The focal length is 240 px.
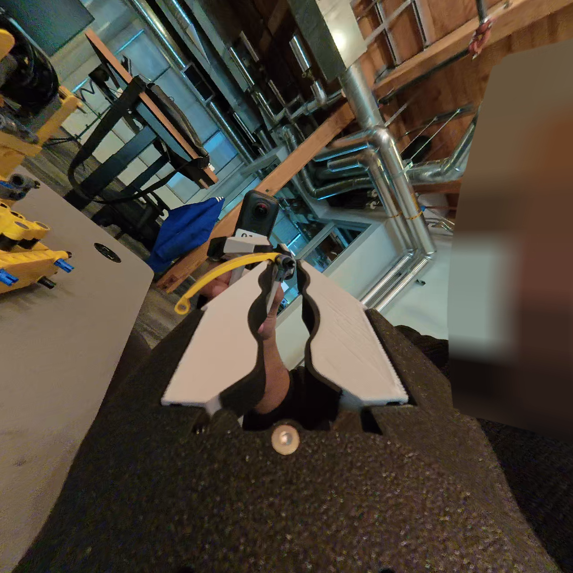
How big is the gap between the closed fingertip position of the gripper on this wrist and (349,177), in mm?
3766

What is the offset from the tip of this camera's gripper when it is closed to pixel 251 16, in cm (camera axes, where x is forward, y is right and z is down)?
(301.5, -46.2, -354.6)

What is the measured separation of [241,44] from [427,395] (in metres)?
5.03

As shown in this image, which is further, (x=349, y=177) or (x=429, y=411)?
(x=349, y=177)

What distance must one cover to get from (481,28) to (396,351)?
2360mm

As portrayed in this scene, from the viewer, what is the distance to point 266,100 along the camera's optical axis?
390.6 centimetres

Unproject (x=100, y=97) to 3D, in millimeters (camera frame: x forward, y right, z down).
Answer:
(4514, -3500, -3556)

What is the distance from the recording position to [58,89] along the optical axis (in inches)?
5.43

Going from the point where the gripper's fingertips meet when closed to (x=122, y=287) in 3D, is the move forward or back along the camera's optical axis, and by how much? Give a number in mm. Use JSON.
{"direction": "forward", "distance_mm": 119}

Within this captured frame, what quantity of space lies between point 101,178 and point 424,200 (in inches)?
130.97

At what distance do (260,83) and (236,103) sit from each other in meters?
0.85

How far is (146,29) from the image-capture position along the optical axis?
192.15 inches

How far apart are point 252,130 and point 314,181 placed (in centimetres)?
185.6

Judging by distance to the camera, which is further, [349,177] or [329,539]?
[349,177]

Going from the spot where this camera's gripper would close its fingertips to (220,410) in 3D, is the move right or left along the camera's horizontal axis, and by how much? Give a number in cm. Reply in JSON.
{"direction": "left", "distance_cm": 1.7}

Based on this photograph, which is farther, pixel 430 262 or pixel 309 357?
pixel 430 262

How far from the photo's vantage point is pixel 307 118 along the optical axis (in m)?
3.52

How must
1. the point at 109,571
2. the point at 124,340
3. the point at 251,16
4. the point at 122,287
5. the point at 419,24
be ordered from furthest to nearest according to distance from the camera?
the point at 251,16, the point at 419,24, the point at 122,287, the point at 124,340, the point at 109,571

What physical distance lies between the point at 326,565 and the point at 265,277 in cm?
9.6

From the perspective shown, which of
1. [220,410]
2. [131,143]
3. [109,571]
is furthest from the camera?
[131,143]

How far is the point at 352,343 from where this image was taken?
0.08 metres

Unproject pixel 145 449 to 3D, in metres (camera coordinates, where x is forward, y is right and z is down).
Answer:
(0.054, -0.031, 0.036)

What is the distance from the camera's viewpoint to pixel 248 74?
3474mm

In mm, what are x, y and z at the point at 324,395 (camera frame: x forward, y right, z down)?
(71, 11, 32)

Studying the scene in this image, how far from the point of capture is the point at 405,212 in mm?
2575

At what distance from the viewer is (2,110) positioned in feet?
0.41

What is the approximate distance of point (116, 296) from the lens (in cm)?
24.8
